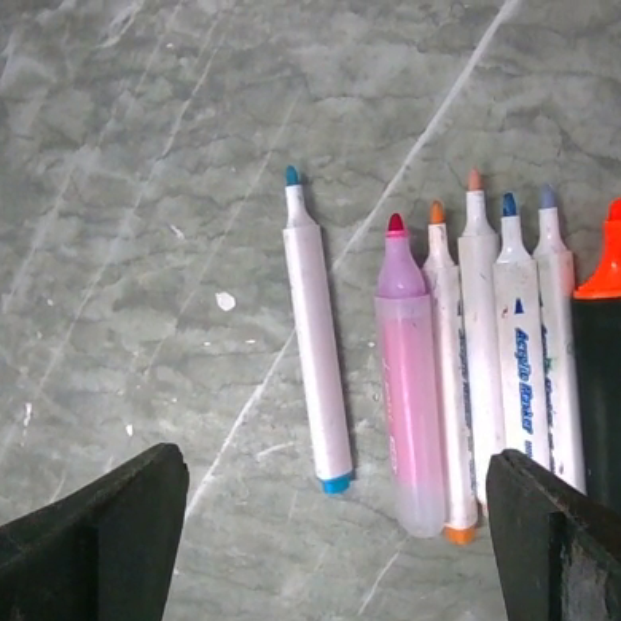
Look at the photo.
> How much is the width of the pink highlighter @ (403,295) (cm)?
1.6
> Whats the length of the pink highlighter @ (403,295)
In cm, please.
10.3
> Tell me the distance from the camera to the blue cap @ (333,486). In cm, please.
24.1
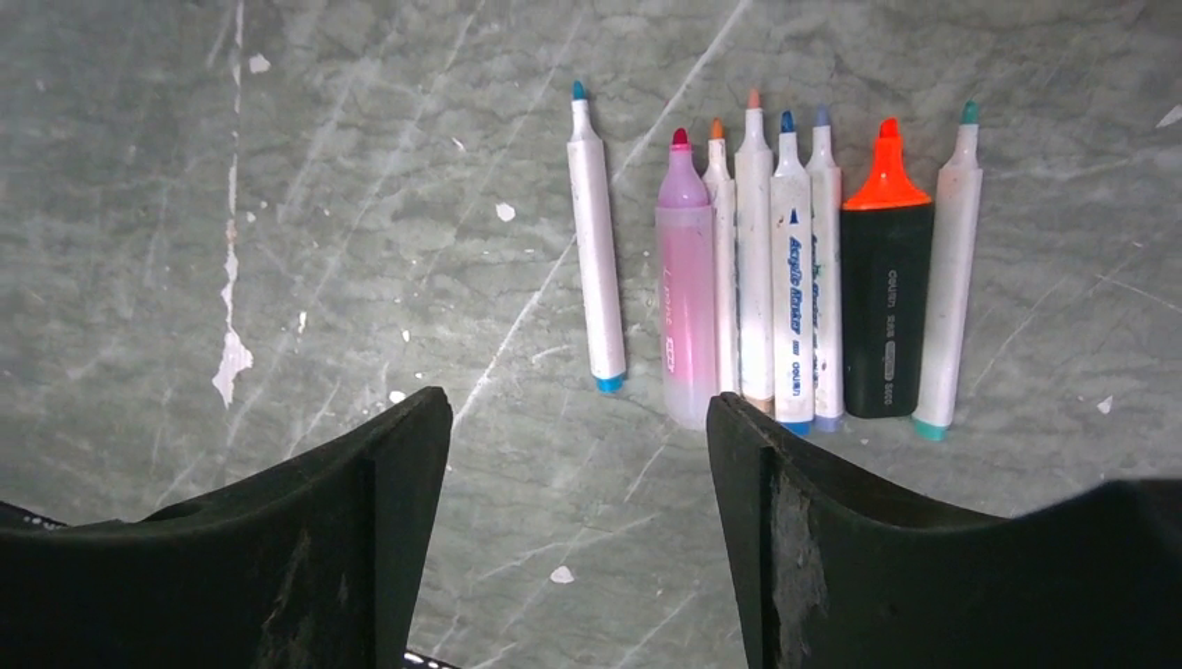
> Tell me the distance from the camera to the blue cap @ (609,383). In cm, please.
22.8
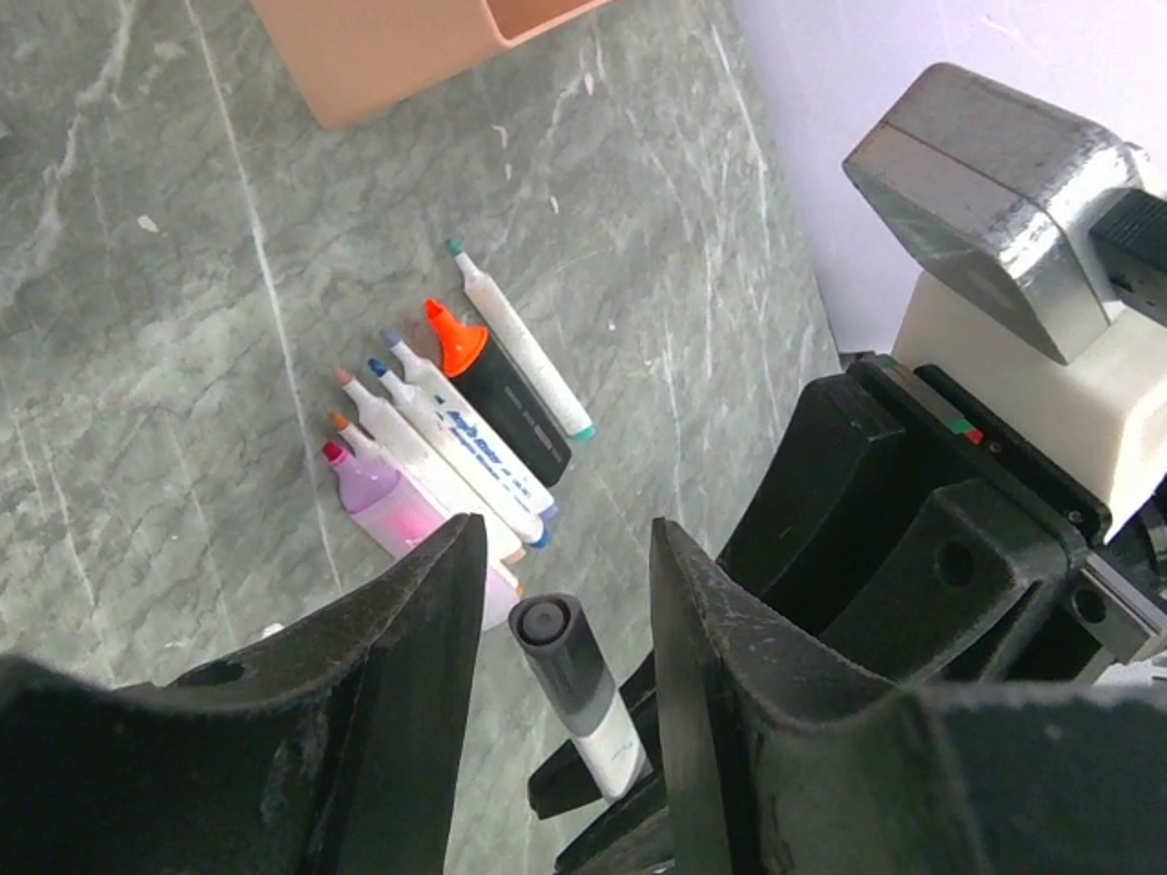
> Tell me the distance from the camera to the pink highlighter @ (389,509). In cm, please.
27.0
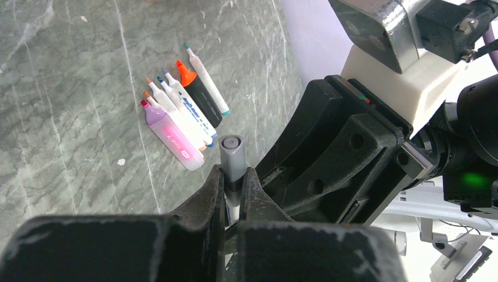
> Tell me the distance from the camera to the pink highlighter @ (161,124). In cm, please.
26.5
